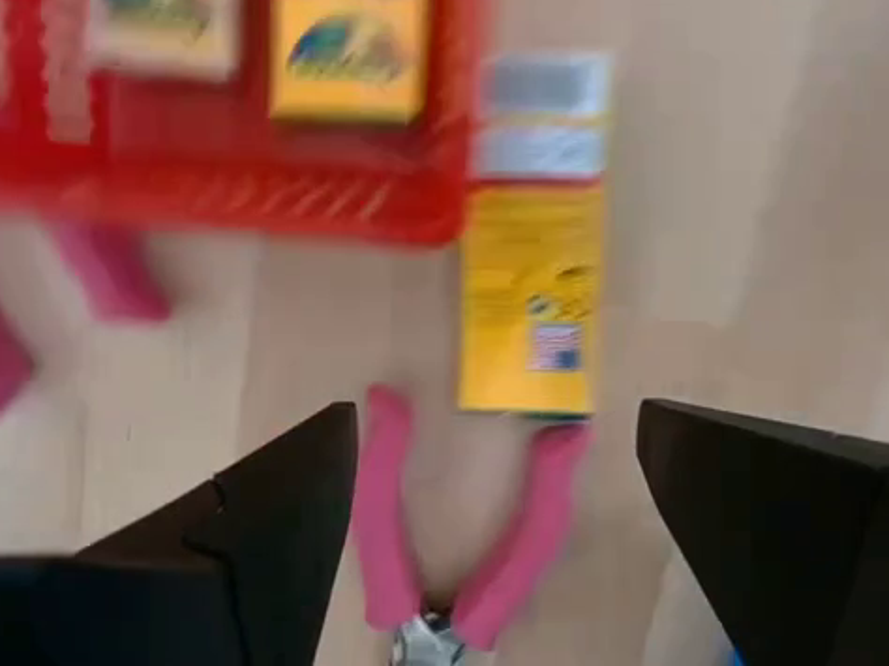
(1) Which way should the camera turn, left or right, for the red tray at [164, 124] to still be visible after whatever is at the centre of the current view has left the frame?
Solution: left
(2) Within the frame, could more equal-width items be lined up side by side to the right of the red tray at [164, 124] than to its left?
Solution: yes
